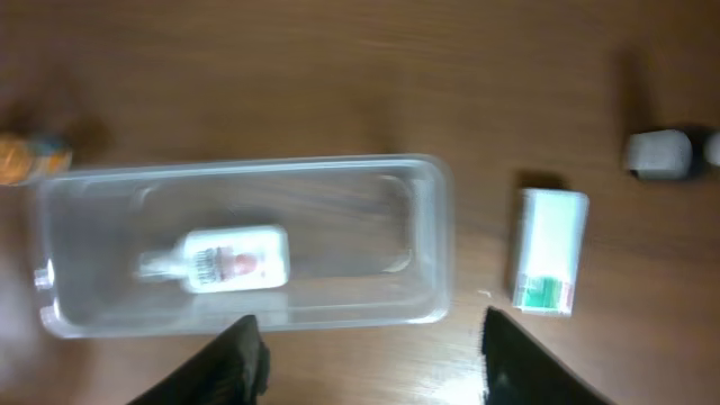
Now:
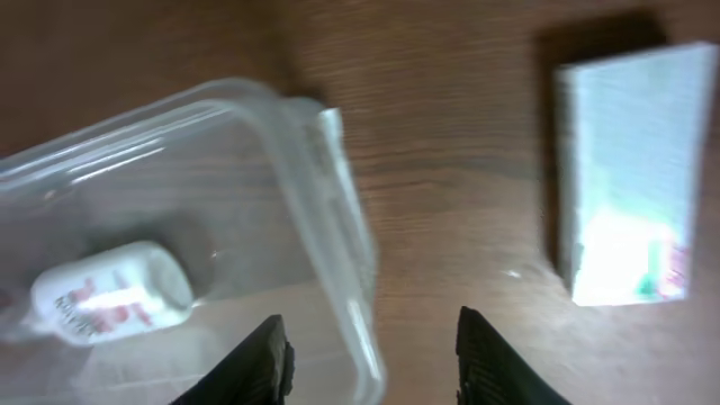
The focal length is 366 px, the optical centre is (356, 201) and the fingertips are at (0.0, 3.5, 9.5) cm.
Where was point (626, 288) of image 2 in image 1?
[545, 304]
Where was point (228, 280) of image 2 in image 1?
[313, 264]
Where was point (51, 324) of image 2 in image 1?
[185, 268]
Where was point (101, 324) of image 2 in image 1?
[228, 273]
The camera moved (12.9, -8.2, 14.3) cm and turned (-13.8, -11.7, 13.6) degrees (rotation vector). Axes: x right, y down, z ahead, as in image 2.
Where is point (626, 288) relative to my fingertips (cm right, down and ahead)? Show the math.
In image 1: (545, 304)
Lens distortion: small
Without the rotation = (545, 304) rotated by (13.8, 11.7, -13.6) degrees = (657, 160)
Shift in y = 160 - 288 = -128 px
Pixels from centre = 160 - 201 = -41 px
Depth = (focal length * move down - pixels from centre * move ahead) / shift = (366 * (-8.2) - (-41) * 14.3) / (-128) = (-3001.2 - (-586.3)) / (-128) = -2414.9 / (-128) = 18.9 cm
Right of the camera: about 14.1 cm
Down from the camera: about 4.6 cm
Offset = (right, down, depth) - fingertips = (14.1, 4.6, 18.9) - (0.0, 3.5, 9.5) = (14.1, 1.1, 9.4) cm
Would the fingertips close on that exact spot? no
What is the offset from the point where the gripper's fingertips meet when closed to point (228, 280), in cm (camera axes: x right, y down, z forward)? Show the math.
In image 1: (313, 264)
Lens distortion: small
Without the rotation = (313, 264) rotated by (13.8, 11.7, -13.6) degrees = (393, 175)
Shift in x = 393 - 228 = 165 px
Pixels from centre = 393 - 356 = 37 px
Depth = (focal length * move right - pixels from centre * move ahead) / shift = (366 * 12.9 - 37 * 14.3) / 165 = (4721.4 - 529.1) / 165 = 4192.3 / 165 = 25.4 cm
Right of the camera = (x - centre x) * depth / focal length = (228 - 356) * 25.4 / 366 = -8.9 cm
Down from the camera = (y - centre y) * depth / focal length = (280 - 201) * 25.4 / 366 = 5.5 cm
Offset = (right, down, depth) - fingertips = (-8.9, 5.5, 25.4) - (0.0, 3.5, 9.5) = (-8.9, 2.0, 15.9) cm
Would the fingertips close on that exact spot? no
